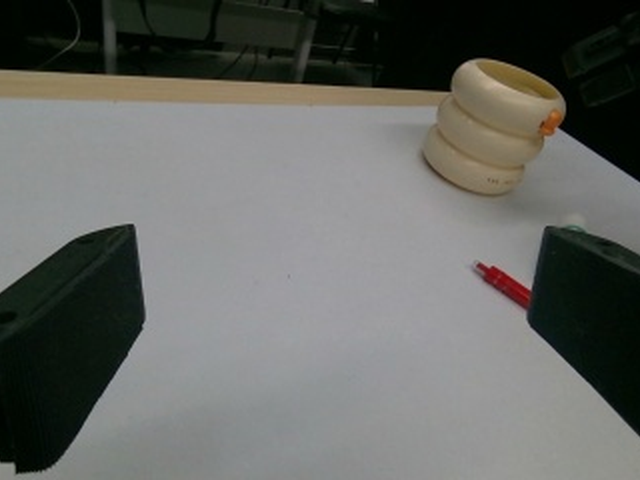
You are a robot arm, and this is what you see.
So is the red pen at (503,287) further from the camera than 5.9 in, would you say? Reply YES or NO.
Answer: YES.
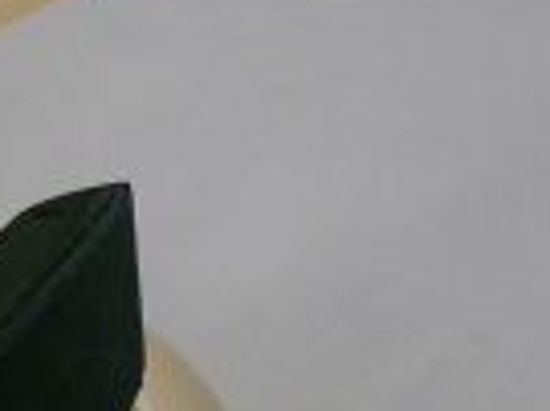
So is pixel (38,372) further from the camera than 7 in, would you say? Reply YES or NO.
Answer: NO.
